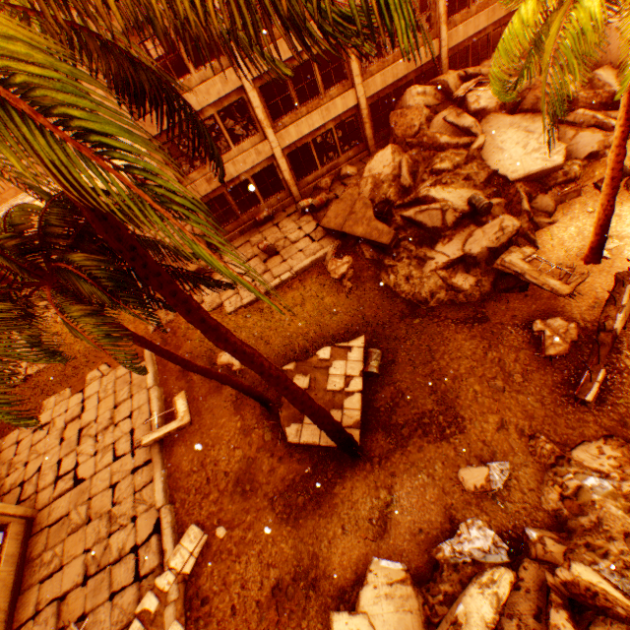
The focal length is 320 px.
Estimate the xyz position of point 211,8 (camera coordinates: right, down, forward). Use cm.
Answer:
(-99, -294, 302)

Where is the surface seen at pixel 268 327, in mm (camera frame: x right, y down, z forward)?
(-1801, 474, 12133)

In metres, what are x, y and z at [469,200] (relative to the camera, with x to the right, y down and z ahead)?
(5.82, -4.33, 11.89)

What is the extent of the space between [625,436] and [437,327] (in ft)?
16.5

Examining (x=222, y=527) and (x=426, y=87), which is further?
(x=426, y=87)

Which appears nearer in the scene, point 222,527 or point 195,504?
point 222,527

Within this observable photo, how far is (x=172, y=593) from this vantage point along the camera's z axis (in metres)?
8.20

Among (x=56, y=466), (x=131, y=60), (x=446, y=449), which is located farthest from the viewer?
(x=56, y=466)

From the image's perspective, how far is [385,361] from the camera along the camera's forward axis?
10477mm

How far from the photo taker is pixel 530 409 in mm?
7922

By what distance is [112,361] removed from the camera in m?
15.5

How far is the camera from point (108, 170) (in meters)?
2.04

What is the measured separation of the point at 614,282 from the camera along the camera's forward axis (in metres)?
7.77

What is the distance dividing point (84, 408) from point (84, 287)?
41.6 ft

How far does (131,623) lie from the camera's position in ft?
26.4

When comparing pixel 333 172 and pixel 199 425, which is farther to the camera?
pixel 333 172

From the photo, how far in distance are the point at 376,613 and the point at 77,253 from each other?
8429mm

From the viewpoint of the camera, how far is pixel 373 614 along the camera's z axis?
6.19 m

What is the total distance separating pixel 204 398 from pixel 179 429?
140 centimetres

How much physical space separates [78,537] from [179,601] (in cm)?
473

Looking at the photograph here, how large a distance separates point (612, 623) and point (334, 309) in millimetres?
9524

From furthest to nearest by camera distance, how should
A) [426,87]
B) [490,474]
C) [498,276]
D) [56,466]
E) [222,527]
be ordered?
1. [426,87]
2. [56,466]
3. [498,276]
4. [222,527]
5. [490,474]

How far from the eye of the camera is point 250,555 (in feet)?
27.0
